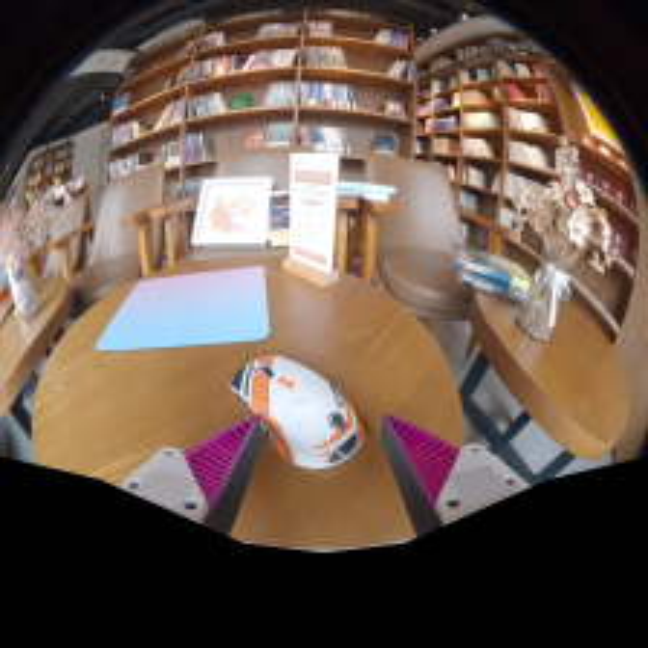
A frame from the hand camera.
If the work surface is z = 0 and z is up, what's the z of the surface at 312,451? 2.8cm
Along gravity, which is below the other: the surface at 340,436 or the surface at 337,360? the surface at 337,360
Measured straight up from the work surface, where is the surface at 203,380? 0.0cm
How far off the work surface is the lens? 19.0cm
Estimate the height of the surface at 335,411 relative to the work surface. 4.2cm
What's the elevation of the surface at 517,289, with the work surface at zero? 2.3cm
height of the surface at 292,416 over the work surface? 4.2cm
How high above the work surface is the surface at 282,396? 4.7cm
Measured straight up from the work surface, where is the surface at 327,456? 2.4cm
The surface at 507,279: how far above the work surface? 3.5cm
